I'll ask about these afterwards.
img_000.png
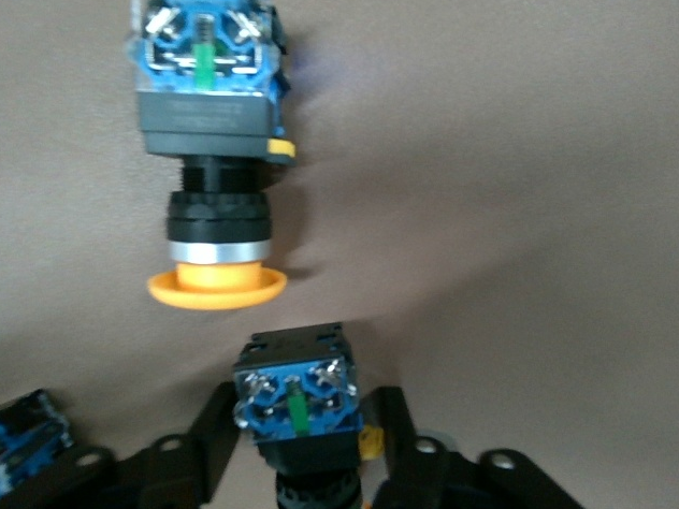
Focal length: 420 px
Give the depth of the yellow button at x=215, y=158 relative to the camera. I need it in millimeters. Approx. 108 millimeters.
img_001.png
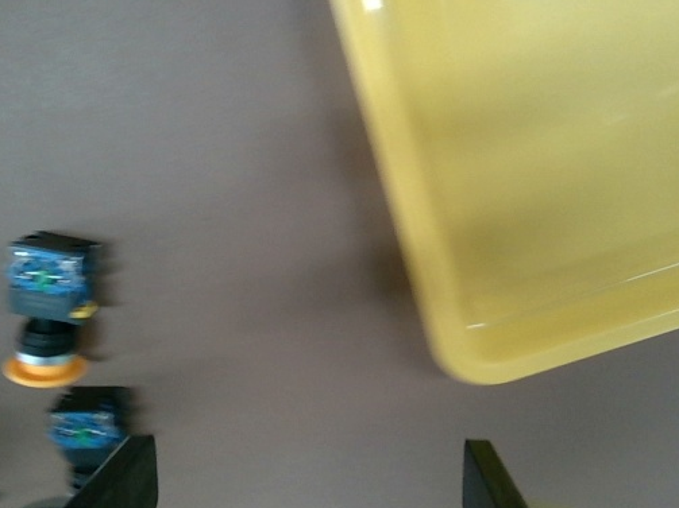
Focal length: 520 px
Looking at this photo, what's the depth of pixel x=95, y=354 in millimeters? Approx. 317 millimeters.
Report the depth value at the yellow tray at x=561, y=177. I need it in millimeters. Approx. 298 millimeters.
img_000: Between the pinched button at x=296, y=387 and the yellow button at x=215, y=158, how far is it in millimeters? Approx. 67 millimeters.
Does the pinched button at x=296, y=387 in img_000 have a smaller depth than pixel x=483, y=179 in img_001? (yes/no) Yes.
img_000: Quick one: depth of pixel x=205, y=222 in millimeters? Approx. 106 millimeters.
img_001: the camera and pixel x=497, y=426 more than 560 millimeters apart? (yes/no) No.
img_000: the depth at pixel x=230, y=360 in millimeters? Approx. 149 millimeters.
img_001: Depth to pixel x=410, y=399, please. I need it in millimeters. Approx. 338 millimeters.
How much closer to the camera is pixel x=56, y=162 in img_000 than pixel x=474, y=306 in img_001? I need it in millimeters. 186 millimeters.
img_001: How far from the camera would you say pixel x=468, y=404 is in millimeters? Approx. 342 millimeters.
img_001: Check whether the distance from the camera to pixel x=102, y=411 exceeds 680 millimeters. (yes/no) No.
